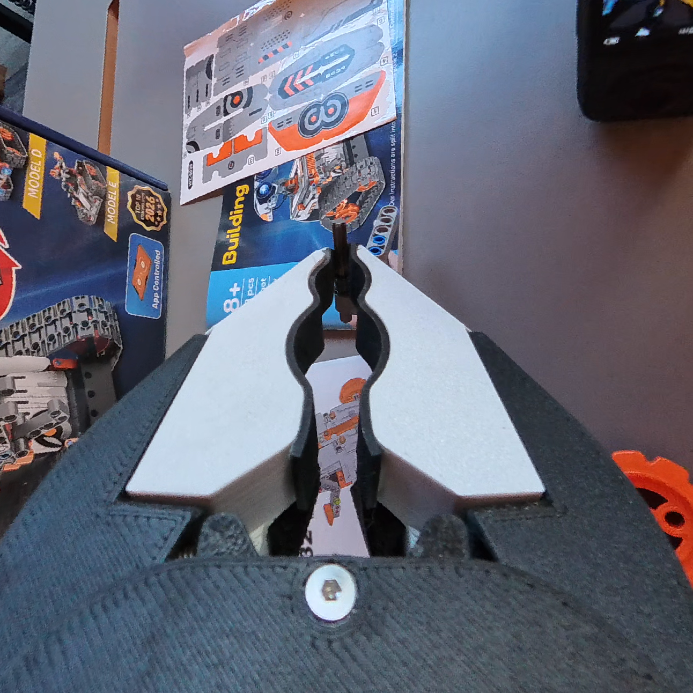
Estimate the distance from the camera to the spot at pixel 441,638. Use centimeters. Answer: 5.1 cm
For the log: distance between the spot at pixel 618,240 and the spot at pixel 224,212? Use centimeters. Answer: 21.3 cm
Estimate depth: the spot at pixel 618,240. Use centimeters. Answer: 15.7 cm
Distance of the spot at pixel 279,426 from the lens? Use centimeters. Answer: 7.7 cm
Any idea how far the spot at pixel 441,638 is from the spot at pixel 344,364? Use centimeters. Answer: 16.5 cm
